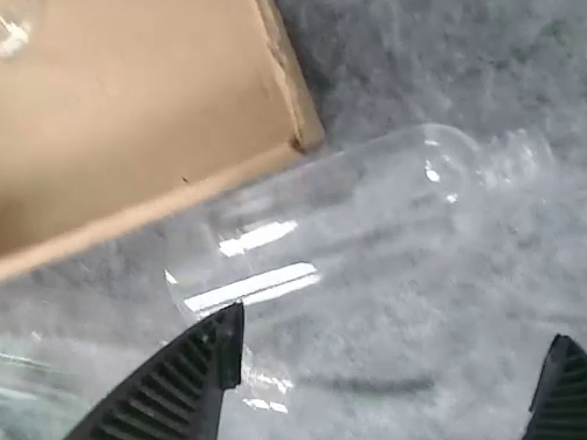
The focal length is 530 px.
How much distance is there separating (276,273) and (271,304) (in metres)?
0.012

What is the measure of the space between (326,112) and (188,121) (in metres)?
0.048

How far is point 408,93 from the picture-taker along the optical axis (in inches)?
6.57

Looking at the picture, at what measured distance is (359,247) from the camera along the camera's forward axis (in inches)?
7.08

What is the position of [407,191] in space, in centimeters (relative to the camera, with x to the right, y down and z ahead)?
(3.7, -0.9, 17.3)

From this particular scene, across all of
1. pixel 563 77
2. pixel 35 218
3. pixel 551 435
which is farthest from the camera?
pixel 35 218

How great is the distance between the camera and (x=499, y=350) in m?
0.177

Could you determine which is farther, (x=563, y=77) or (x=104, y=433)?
(x=563, y=77)

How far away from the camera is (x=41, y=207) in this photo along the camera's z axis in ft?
0.663

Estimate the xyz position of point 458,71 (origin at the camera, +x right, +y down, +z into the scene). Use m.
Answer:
(0.051, -0.045, 0.163)

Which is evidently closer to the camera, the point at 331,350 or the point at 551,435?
the point at 551,435

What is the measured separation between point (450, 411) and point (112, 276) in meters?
0.134

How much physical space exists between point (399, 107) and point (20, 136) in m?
0.137

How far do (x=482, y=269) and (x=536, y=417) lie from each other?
0.086m

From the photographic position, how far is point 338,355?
0.622 ft

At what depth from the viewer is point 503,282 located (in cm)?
17.3

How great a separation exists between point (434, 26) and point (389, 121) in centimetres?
3.1

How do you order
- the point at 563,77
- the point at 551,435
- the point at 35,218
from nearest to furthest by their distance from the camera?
the point at 551,435, the point at 563,77, the point at 35,218

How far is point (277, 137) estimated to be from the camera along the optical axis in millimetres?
177

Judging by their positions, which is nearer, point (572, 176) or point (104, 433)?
point (104, 433)

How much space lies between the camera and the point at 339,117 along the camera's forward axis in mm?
173

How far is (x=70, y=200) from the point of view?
0.199 m

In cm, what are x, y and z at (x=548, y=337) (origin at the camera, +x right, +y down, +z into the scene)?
(8.5, 3.9, 17.3)
